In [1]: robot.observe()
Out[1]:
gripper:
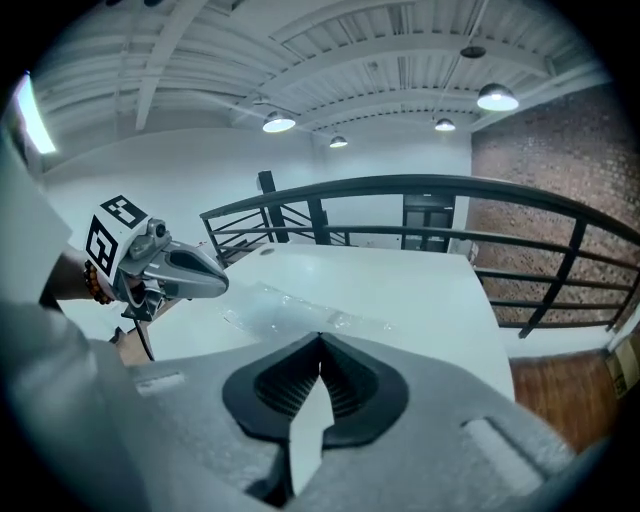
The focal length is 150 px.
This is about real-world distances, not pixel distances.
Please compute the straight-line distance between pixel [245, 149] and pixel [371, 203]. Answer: About 3.86 m
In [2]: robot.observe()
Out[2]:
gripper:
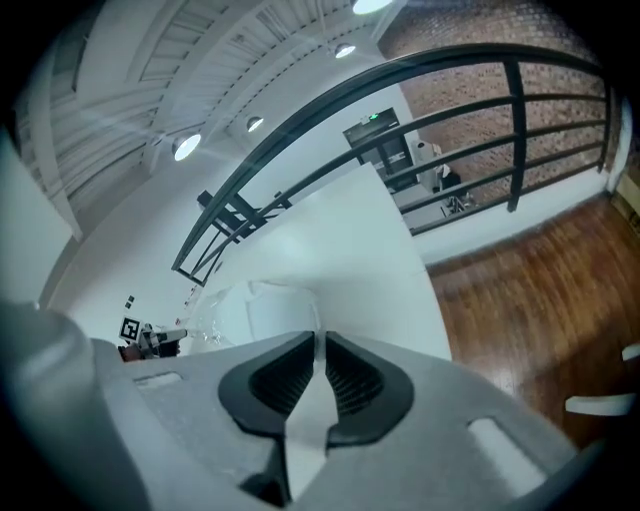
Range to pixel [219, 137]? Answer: About 3.49 m
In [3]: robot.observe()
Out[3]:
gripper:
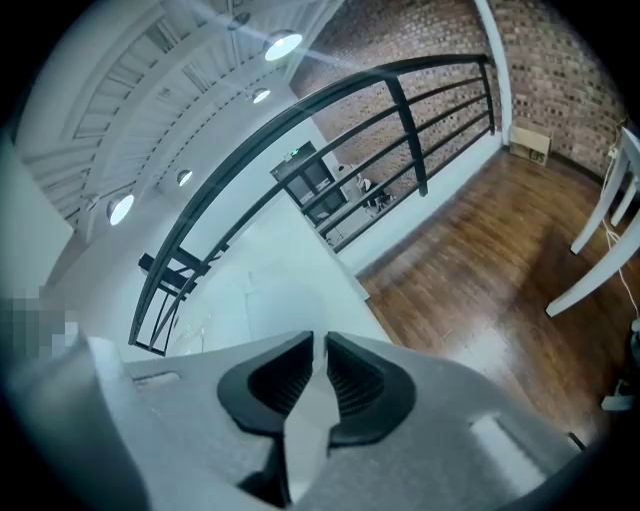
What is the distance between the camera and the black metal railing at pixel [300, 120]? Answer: About 0.49 m
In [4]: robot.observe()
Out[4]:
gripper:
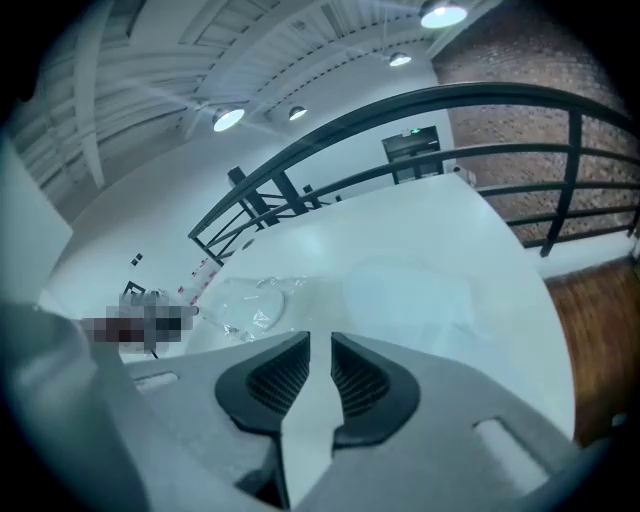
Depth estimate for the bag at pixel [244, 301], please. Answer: About 0.31 m
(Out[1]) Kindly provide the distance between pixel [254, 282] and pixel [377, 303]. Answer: About 0.35 m
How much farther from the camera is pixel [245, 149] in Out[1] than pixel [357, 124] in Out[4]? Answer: 2.46 m
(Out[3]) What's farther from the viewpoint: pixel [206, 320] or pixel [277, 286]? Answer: Pixel [206, 320]
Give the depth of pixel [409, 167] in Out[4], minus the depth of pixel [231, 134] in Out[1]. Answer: -2.01 m
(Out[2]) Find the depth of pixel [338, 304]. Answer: About 0.16 m
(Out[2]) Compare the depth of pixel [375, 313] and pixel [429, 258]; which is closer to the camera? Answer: Pixel [375, 313]
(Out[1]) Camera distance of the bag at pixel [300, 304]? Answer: About 0.32 m
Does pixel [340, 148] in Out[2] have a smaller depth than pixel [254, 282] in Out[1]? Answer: No
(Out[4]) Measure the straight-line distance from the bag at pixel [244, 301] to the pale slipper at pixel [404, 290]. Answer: About 0.31 m
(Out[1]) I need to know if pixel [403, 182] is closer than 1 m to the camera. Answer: Yes
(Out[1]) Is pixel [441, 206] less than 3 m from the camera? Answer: No
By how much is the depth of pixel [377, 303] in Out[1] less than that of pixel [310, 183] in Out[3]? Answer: 5.26 m
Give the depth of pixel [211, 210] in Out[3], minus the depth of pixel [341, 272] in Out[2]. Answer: 3.91 m
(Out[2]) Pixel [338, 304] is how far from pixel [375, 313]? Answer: About 0.04 m
